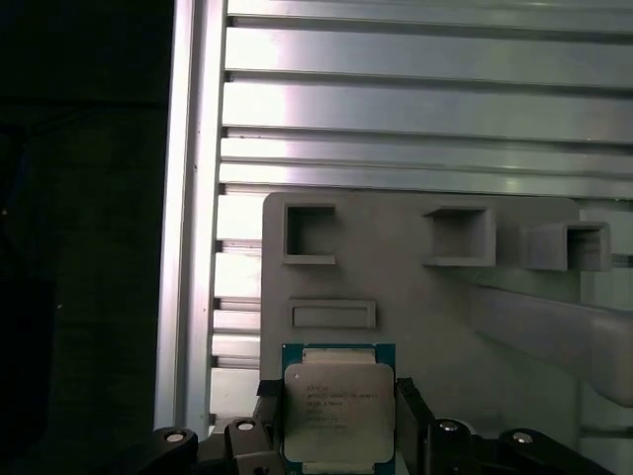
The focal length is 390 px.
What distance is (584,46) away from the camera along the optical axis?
10.89 inches

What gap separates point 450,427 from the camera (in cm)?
11.0

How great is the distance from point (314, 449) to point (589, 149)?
10.81 inches

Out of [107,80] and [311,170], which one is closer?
[311,170]

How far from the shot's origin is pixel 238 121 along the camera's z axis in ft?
0.904

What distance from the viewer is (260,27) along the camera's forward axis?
27.9cm

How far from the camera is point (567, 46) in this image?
27.7 centimetres

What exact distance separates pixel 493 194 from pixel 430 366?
0.418 feet

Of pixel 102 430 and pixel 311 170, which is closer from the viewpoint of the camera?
pixel 311 170

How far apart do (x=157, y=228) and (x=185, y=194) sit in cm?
91.3

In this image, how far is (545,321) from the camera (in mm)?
179

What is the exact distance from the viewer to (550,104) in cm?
27.6

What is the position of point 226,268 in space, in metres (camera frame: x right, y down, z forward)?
(-0.061, 0.019, 0.273)

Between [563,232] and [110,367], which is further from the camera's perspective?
[110,367]

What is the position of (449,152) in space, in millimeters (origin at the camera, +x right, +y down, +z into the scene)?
(95, -62, 276)

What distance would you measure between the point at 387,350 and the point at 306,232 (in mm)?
123

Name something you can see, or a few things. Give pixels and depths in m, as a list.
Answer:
- cpu (338, 410): 0.149 m

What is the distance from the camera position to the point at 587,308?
15.0 cm
